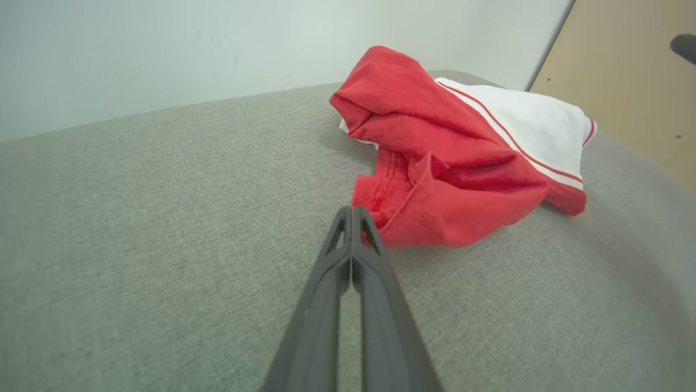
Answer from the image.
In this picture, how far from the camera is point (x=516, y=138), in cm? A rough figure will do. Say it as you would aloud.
Twenty-two centimetres

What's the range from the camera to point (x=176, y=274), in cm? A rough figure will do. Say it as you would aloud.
Thirteen centimetres

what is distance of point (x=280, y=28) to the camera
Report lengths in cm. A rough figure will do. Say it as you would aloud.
Forty-six centimetres

